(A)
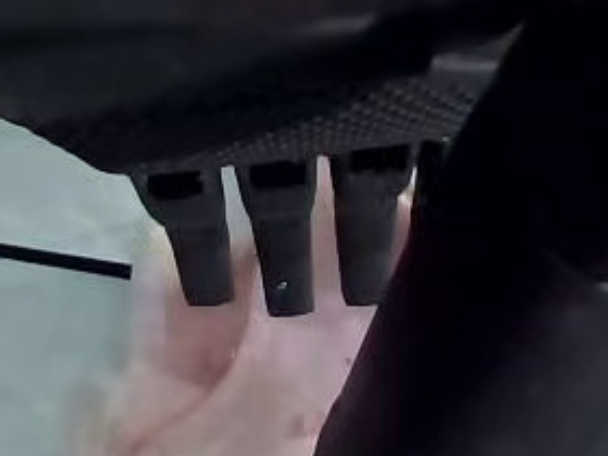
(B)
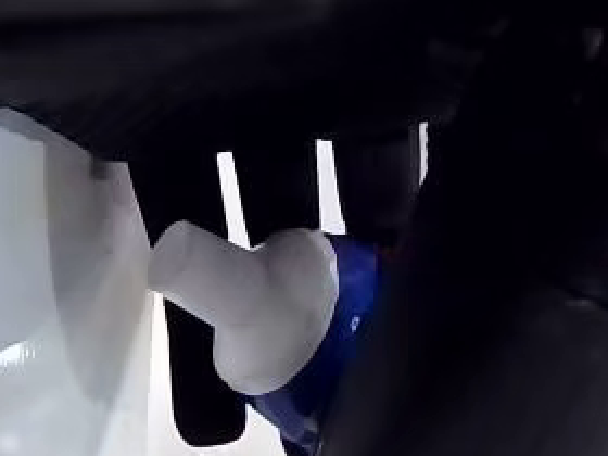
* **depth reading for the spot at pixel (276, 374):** 10.1 centimeters
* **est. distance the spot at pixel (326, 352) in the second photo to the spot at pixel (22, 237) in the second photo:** 6.1 centimeters
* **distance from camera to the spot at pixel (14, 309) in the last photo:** 12.4 centimeters
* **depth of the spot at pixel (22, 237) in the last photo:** 12.3 centimeters
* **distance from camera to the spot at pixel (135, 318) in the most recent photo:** 16.4 centimeters
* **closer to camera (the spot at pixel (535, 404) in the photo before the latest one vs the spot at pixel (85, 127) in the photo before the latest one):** The spot at pixel (535, 404) in the photo before the latest one
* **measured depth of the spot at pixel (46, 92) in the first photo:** 6.8 centimeters
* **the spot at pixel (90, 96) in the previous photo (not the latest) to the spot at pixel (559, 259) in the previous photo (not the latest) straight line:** 4.8 centimeters
